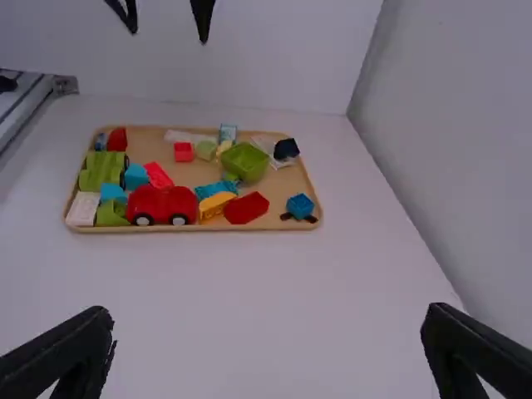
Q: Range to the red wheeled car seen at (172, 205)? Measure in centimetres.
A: 45.5
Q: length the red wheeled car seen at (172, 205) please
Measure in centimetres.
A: 9.4
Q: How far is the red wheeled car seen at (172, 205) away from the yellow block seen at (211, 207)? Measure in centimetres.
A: 5.4
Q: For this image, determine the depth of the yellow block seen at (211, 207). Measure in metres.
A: 0.464
